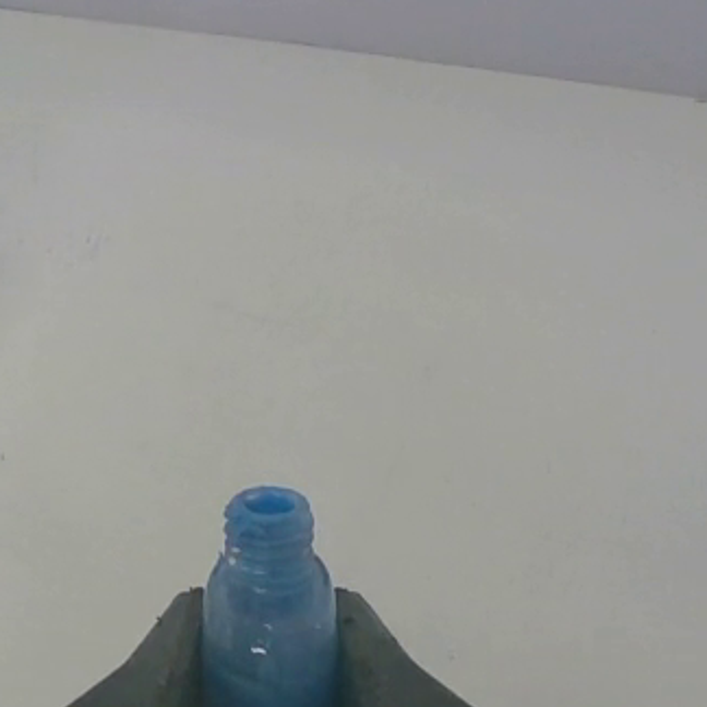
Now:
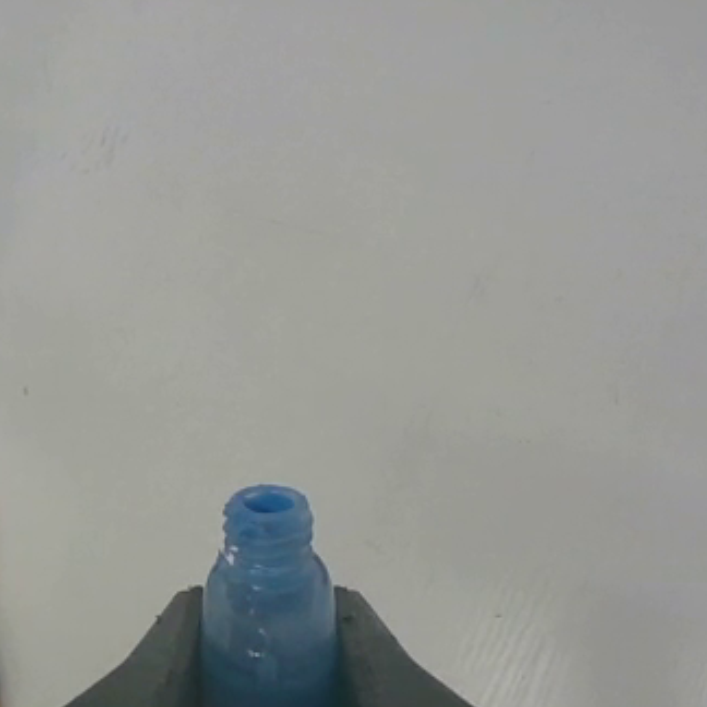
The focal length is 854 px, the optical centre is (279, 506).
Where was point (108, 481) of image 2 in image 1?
[81, 540]
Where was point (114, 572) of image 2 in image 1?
[85, 625]
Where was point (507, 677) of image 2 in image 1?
out of view
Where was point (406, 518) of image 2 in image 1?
[367, 572]
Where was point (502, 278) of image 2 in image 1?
[449, 367]
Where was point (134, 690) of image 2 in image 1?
on the gripper
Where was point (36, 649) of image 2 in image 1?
[0, 701]
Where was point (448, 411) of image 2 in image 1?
[403, 478]
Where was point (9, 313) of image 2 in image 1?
out of view
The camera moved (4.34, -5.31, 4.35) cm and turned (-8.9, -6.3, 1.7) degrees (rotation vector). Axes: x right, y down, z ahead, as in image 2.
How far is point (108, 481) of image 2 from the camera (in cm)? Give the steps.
Same point in image 1: (81, 540)
Lens distortion: small
Corrected for the turn = (81, 540) rotated by (8.9, 6.3, -1.7) degrees = (176, 412)
Shift in y = 412 − 481 = -69 px
Pixels from centre = 412 − 506 = -94 px
Depth = (focal length × move down − pixels from centre × move ahead) / shift = (854 × (-5.31) − (-94) × 4.35) / (-69) = (-4534.74 − (-408.9)) / (-69) = -4125.84 / (-69) = 59.8 cm
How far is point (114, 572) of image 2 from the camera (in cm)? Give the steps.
Same point in image 1: (85, 625)
Lens distortion: small
Corrected for the turn = (85, 625) rotated by (8.9, 6.3, -1.7) degrees = (185, 495)
Shift in y = 495 − 572 = -77 px
Pixels from centre = 495 − 506 = -11 px
Depth = (focal length × move down − pixels from centre × move ahead) / shift = (854 × (-5.31) − (-11) × 4.35) / (-77) = (-4534.74 − (-47.85)) / (-77) = -4486.89 / (-77) = 58.3 cm
